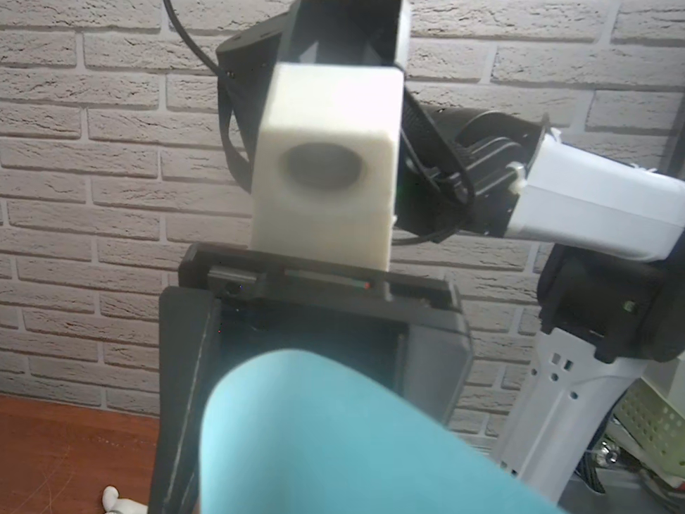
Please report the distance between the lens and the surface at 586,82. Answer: Somewhere near 690 mm.
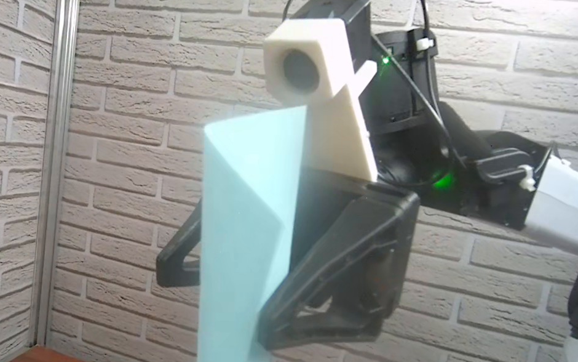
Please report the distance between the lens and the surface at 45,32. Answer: Somewhere near 714 mm.
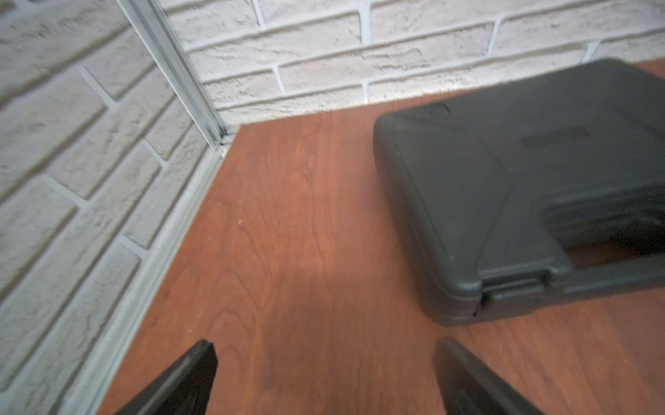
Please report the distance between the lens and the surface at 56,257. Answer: Somewhere near 231 mm.
